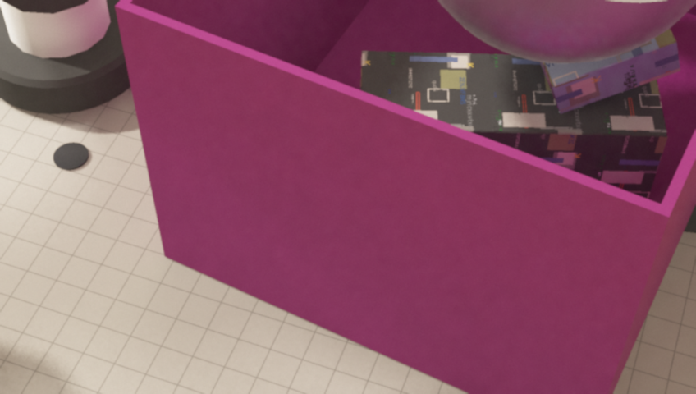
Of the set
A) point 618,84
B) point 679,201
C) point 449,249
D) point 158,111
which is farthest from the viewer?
point 618,84

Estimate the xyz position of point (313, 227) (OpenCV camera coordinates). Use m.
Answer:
(-0.020, 0.018, 0.671)

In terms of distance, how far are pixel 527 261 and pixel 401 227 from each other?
72mm

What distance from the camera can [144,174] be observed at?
830 millimetres

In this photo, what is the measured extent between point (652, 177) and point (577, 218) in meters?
0.254

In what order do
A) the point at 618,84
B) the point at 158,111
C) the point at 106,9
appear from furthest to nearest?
the point at 106,9
the point at 618,84
the point at 158,111

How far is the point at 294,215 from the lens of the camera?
26.42 inches

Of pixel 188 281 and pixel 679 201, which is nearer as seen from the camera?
pixel 679 201

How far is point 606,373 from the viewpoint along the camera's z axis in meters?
0.632

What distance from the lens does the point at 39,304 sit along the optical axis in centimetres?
75.9

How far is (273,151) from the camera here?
25.05 inches

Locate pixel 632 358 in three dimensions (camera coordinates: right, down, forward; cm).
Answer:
(17.8, 10.1, 73.5)

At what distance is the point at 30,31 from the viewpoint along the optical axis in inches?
32.93

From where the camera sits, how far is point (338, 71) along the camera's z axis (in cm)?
89.0

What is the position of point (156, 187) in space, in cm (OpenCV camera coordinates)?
(-11.8, -0.6, 72.4)

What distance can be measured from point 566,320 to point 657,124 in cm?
20.5

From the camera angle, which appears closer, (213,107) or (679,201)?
(679,201)

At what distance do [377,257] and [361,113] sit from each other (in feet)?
0.368

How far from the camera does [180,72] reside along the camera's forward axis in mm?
626

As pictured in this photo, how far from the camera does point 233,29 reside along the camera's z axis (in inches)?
29.03

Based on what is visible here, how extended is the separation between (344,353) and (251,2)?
23.0cm

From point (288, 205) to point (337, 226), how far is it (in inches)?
1.25

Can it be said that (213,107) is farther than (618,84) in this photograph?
No
